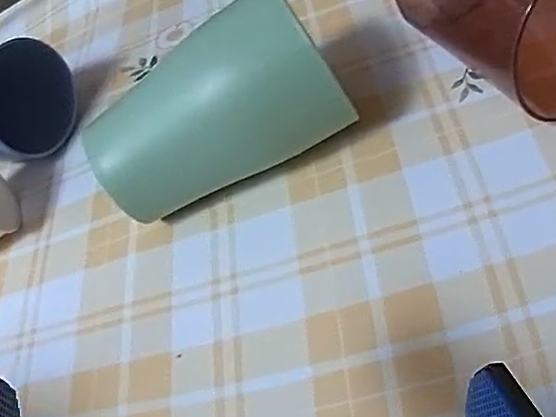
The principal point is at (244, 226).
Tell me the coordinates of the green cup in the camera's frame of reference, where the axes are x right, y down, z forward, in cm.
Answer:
[0.3, -4.8, 23.5]
